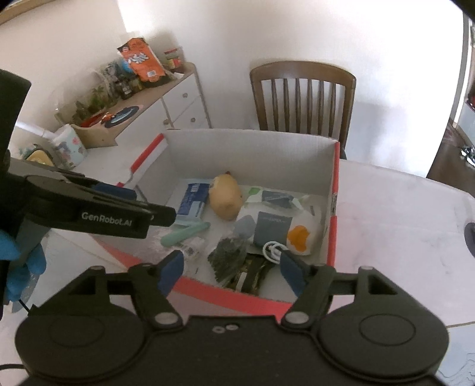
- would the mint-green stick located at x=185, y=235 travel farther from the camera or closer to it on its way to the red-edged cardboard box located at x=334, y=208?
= closer
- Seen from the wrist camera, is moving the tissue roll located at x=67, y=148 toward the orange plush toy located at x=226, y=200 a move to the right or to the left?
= right
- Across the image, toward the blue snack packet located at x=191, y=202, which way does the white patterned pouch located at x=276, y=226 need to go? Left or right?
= left
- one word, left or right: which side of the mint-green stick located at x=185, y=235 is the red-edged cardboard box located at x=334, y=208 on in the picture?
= right
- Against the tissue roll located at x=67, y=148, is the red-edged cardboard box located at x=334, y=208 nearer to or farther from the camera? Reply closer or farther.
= closer
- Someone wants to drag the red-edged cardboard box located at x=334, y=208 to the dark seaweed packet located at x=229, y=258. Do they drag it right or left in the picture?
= left
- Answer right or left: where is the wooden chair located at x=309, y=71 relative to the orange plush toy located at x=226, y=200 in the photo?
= right
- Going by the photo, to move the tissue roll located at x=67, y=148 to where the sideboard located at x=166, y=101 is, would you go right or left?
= right
